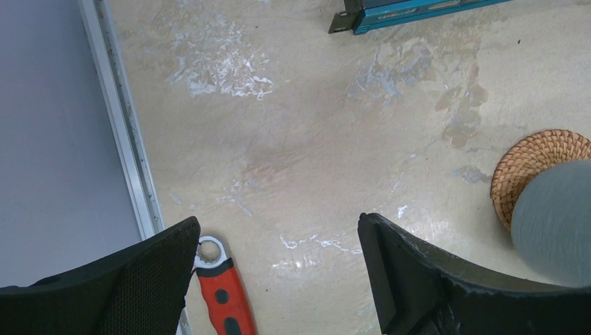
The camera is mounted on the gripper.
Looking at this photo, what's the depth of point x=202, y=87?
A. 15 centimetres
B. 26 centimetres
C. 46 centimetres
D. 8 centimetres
B.
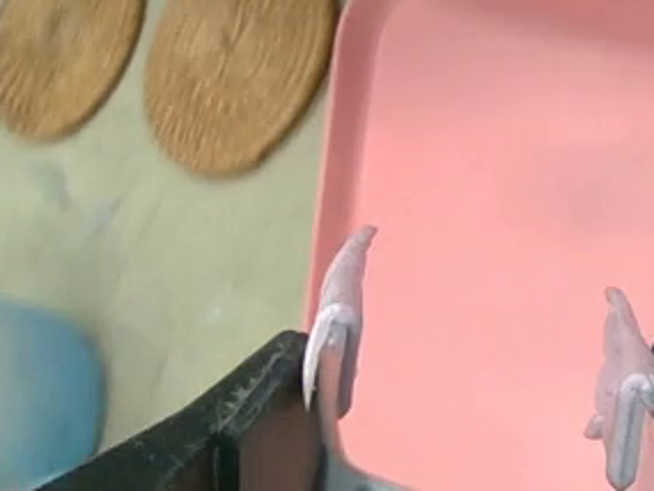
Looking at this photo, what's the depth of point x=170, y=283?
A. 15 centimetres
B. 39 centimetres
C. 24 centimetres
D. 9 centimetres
B.
